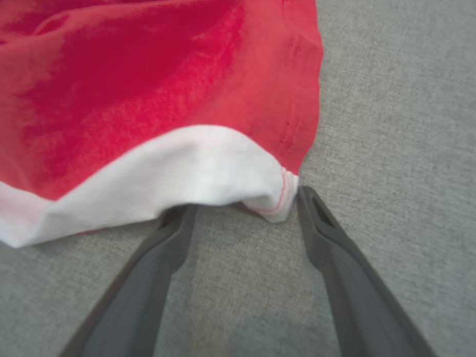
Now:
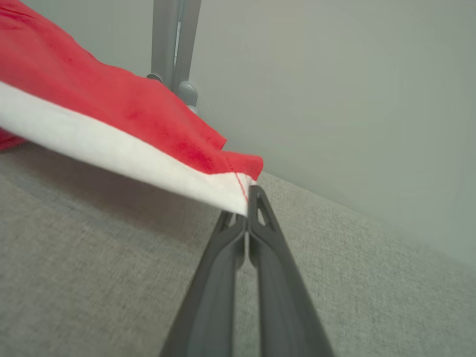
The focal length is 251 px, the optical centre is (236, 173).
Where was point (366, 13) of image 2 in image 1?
out of view
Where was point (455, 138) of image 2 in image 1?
out of view
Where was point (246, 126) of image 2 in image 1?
out of view
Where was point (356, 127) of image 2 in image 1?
out of view
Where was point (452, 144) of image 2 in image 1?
out of view
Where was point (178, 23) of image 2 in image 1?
out of view
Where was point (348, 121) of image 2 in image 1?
out of view
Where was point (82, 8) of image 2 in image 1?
out of view
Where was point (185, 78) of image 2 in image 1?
out of view
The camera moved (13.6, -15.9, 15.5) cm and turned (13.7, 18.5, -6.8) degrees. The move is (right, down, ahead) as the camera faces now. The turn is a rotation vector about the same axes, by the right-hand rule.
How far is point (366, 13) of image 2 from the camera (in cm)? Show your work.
Match in image 1: out of view, so can't triangulate
Estimated depth ≈ 30.8 cm
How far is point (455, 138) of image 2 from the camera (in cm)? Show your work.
Match in image 1: out of view, so can't triangulate
Estimated depth ≈ 36.2 cm
